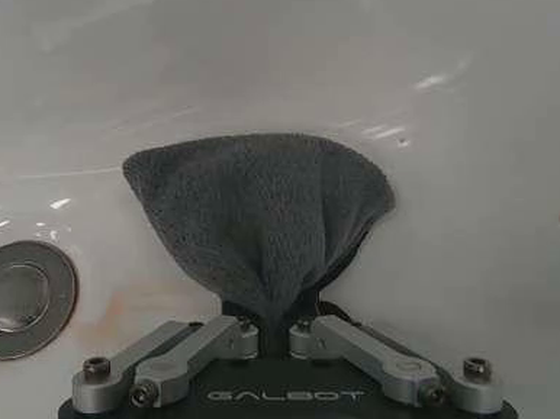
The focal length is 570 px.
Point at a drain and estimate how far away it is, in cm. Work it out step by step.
Position in the image: (18, 297)
Opposite edges: (16, 242), (16, 357)
Apparent size = 357 - 242 = 115 px
Physical size ≈ 5.6 cm
Distance = focal length * physical size / apparent size = 570 * 5.6 / 115 = 27.8 cm
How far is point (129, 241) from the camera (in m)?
0.28
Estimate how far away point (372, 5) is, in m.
0.21
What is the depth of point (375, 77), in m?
0.23
